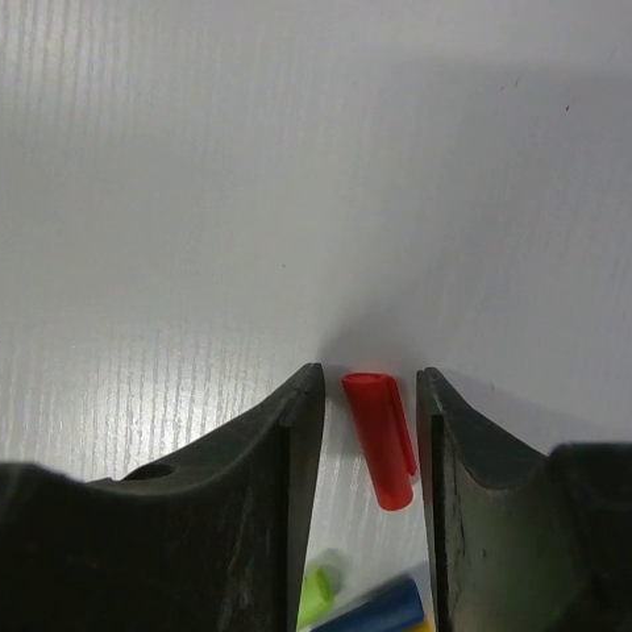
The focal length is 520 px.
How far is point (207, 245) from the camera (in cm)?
14.5
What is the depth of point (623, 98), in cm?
13.7
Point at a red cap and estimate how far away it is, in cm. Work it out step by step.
Position in the image: (373, 395)
Opposite edges: (366, 373), (406, 505)
Size in pixels = sqrt((406 - 366)^2 + (505 - 373)^2) = 138 px
Actual size ≈ 4.2 cm
Depth = focal length * actual size / size in pixels = 520 * 4.2 / 138 = 15.8 cm
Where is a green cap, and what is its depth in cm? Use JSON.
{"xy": [317, 595], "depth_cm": 15.7}
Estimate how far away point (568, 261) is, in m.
0.145
